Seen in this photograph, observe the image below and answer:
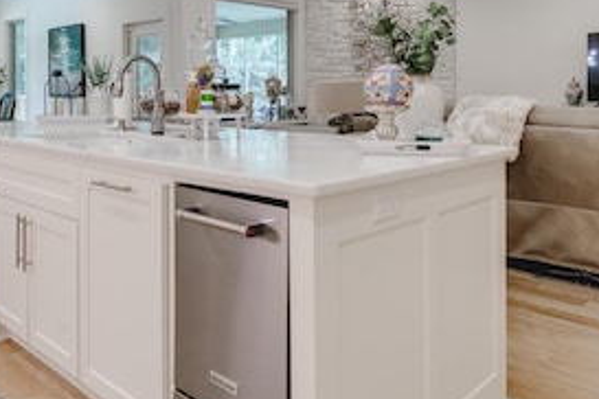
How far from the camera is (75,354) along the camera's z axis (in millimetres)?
2037

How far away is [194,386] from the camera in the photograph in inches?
63.1

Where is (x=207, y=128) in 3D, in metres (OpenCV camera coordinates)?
(-0.36, -0.29, 2.22)

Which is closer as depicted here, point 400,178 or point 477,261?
point 400,178

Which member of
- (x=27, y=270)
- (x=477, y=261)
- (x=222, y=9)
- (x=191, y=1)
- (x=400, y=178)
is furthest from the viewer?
(x=222, y=9)

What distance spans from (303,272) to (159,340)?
0.60 meters

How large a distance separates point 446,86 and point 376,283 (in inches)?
253

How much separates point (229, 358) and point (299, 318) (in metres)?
0.28

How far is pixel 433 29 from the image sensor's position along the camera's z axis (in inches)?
81.7

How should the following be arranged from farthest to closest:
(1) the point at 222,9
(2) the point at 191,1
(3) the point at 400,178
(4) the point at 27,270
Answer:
(1) the point at 222,9 > (2) the point at 191,1 > (4) the point at 27,270 > (3) the point at 400,178

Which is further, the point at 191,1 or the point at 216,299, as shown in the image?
the point at 191,1

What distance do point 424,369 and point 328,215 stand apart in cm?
62

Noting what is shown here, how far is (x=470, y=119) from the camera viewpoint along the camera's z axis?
128 inches

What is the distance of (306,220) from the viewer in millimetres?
1239

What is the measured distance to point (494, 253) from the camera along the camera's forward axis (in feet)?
6.31

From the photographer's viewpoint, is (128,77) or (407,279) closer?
(407,279)

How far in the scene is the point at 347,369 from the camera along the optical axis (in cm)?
138

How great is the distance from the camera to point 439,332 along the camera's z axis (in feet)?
5.54

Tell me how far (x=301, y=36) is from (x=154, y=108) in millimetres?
4897

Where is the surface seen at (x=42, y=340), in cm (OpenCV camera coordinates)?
(-94, 50, 222)

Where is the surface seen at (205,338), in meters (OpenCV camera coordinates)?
(-0.24, 0.34, 1.54)

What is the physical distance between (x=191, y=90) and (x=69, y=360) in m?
1.08

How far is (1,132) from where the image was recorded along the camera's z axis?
2.69 meters
